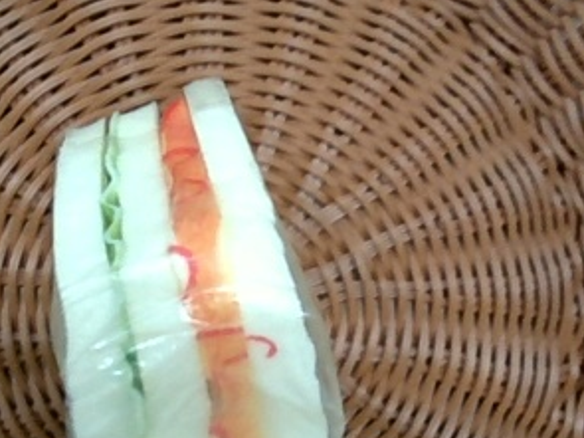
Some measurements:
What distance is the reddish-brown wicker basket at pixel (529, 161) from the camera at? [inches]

9.1 inches.

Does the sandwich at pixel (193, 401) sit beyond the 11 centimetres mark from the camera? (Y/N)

Y.

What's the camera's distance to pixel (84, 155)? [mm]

172 millimetres.

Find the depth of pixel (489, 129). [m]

0.233 metres.

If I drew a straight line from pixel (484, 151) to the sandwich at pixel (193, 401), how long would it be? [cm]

13.2 centimetres.

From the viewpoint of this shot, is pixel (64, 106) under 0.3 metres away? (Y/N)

Y.

